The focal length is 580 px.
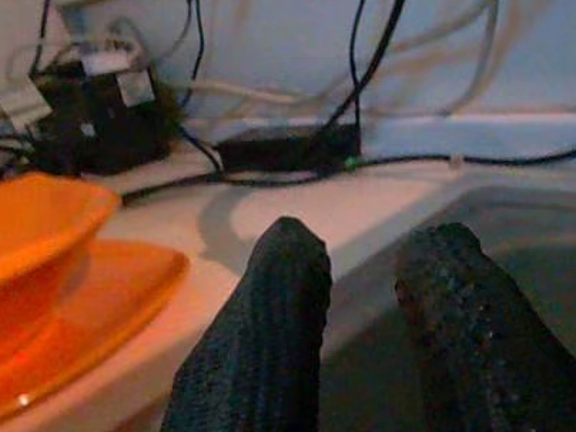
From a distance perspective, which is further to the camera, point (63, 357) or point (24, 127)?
point (24, 127)

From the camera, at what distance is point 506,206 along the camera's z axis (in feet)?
1.101

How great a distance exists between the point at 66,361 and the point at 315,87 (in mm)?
328

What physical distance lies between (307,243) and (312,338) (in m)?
0.023

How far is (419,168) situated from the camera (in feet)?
1.415

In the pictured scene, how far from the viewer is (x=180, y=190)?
515 mm

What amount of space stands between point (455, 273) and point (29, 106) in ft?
2.071

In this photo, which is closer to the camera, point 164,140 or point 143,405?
point 143,405

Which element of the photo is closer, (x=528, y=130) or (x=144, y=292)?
(x=144, y=292)

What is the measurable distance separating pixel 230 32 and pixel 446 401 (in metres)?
0.536

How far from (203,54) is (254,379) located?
1.886 ft

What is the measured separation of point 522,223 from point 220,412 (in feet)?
0.943

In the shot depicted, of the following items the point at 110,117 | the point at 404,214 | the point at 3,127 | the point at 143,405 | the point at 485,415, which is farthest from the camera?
the point at 3,127

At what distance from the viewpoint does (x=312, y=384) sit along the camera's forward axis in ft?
0.230

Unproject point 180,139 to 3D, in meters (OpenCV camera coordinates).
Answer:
(-0.119, -0.086, 0.648)

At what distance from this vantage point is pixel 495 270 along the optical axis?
0.267 feet

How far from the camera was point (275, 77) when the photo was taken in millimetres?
537

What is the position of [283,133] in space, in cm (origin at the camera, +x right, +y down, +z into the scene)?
(-0.4, -7.4, 51.1)

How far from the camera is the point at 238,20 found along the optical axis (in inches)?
21.44

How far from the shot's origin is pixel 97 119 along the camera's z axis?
23.73 inches

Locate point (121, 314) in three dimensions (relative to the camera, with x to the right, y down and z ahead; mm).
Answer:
(-78, 46, 278)

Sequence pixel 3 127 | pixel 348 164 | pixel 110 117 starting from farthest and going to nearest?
pixel 3 127 > pixel 110 117 > pixel 348 164

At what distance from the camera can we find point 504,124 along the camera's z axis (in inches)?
15.45
